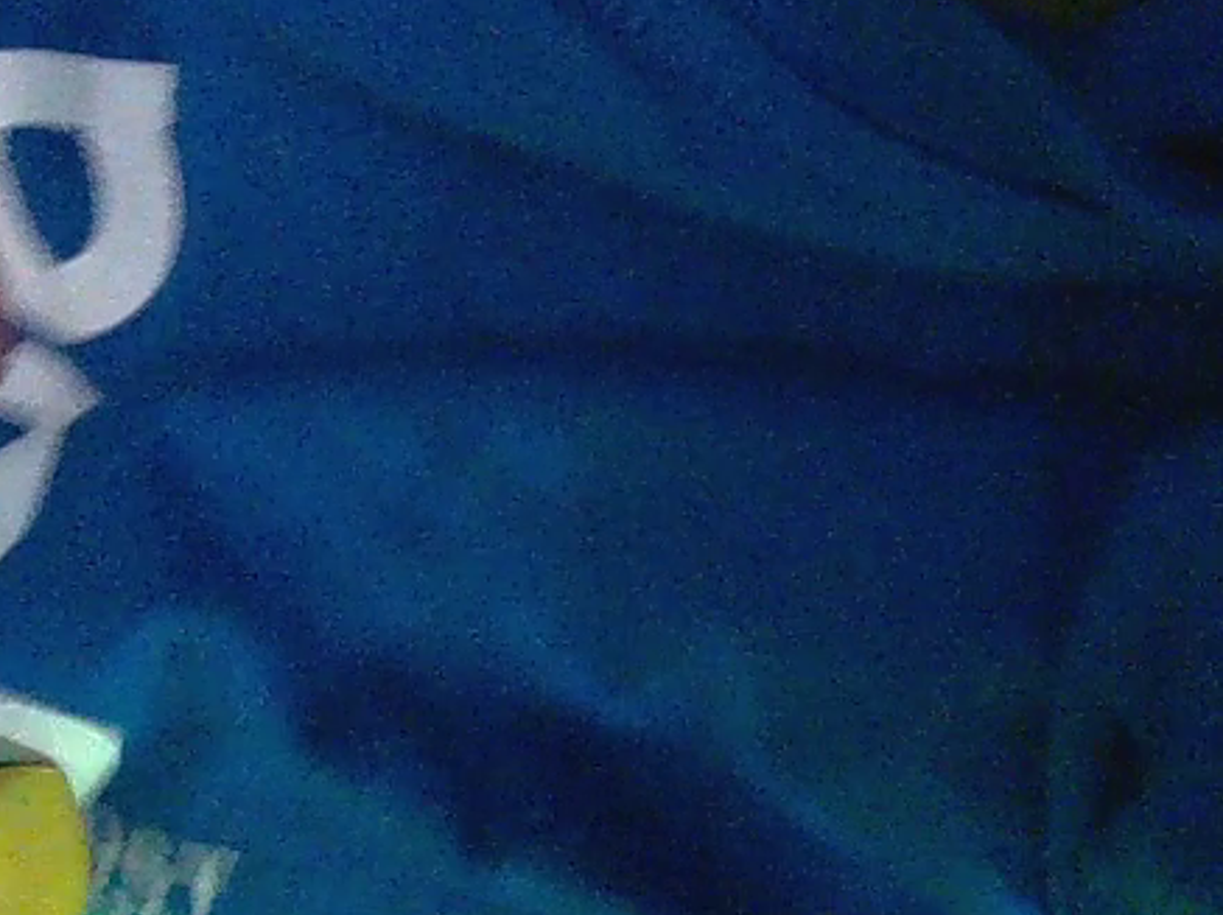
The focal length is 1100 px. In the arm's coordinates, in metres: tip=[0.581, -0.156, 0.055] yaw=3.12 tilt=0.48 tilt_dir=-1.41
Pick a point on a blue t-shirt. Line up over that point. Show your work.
Blue t-shirt: pixel (631, 432)
Where the gripper would land: (633, 775)
Gap right in the image ~ 0.000 m
Gap up in the image ~ 0.033 m
Image right, in the arm's axes = (cos(yaw), sin(yaw)) = (cos(3.12), sin(3.12)) = (-1.000, 0.022)
Image up, in the arm's axes = (-sin(yaw), cos(yaw)) = (-0.022, -1.000)
Move = gap right * image right + gap up * image up = 0.000 * (-1.000, 0.022) + 0.033 * (-0.022, -1.000) = (-0.001, -0.033) m
Goal = tip + move = (0.581, -0.156) + (-0.001, -0.033) = (0.580, -0.189) m
Length of the move = sqrt((-0.001)**2 + (-0.033)**2) = 0.033 m
Lined up before moving (within 0.02 m)? 0.033 >= 0.02, so no
